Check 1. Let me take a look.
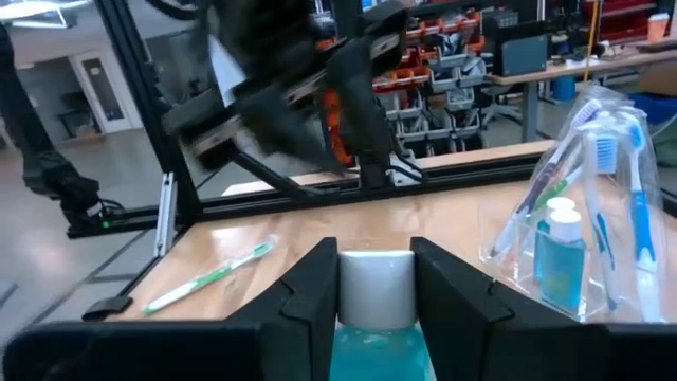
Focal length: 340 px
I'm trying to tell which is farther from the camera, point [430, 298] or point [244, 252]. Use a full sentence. Out of point [430, 298] and point [244, 252], the one further from the camera is point [244, 252].
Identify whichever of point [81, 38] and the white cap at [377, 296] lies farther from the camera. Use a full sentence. Of the two, point [81, 38] and the white cap at [377, 296], the farther is point [81, 38].
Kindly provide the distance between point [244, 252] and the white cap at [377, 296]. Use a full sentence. Measured in 3D, the distance from point [244, 252] to the white cap at [377, 296] is 471 millimetres.
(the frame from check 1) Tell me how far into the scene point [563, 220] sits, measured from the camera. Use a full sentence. Along the camera's viewing axis, point [563, 220] is 291 millimetres out.
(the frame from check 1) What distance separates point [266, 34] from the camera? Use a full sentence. The image puts point [266, 34] at a depth of 213 millimetres.
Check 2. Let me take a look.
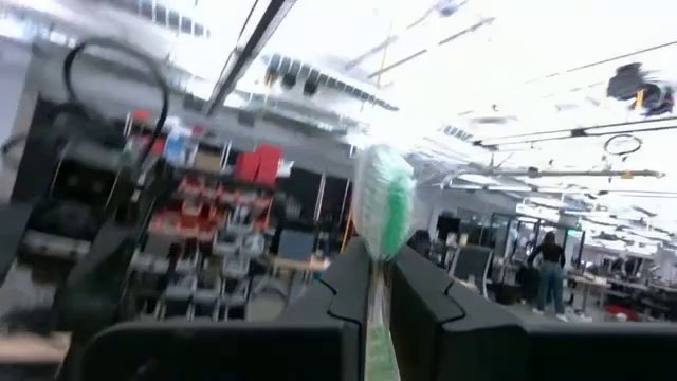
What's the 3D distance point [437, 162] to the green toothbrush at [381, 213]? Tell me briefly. Straight-line distance, point [437, 162] to the green toothbrush at [381, 213]: 5365 millimetres.
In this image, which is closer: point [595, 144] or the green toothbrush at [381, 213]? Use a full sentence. In the comparison between point [595, 144] and the green toothbrush at [381, 213], the closer to the camera is the green toothbrush at [381, 213].
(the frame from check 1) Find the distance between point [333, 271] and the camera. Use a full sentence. The distance between the lens and point [333, 271] is 84 millimetres.
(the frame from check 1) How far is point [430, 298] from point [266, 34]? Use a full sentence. A straight line from point [430, 298] to point [266, 34] would be 192 millimetres long.
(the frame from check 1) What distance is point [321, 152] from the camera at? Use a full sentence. The estimated depth of point [321, 152] from the camera is 208 millimetres.
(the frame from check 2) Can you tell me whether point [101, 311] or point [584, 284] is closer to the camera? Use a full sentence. Of point [101, 311] and point [584, 284], the one in front from the camera's view is point [101, 311].
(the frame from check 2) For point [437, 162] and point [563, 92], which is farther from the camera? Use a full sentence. Of the two, point [437, 162] and point [563, 92], the farther is point [437, 162].
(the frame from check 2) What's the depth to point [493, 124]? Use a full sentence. In camera coordinates, point [493, 124] has a depth of 4714 millimetres.
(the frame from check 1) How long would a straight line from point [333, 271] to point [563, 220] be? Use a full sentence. The direct distance between point [333, 271] and point [563, 220] works out to 284 millimetres.
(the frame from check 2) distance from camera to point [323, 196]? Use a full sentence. Point [323, 196] sits 4817 millimetres from the camera.
